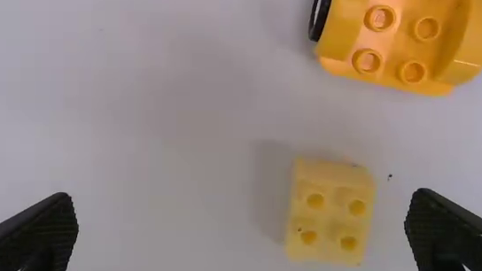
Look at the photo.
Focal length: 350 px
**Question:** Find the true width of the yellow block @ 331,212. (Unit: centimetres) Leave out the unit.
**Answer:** 3.2

